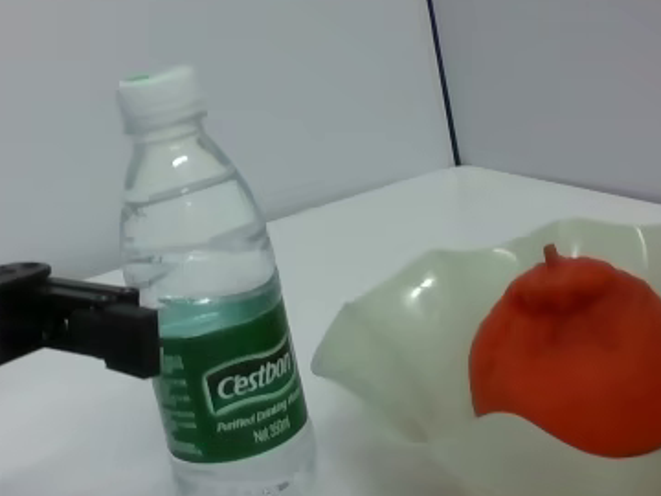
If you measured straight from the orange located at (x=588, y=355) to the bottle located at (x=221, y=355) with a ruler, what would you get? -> about 139 millimeters
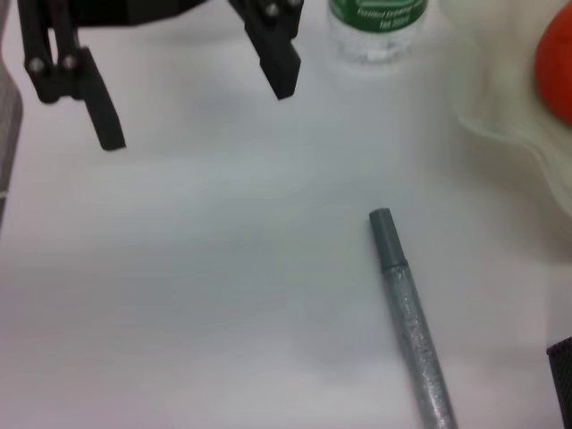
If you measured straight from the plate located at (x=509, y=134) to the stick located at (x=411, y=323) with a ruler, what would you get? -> about 129 millimeters
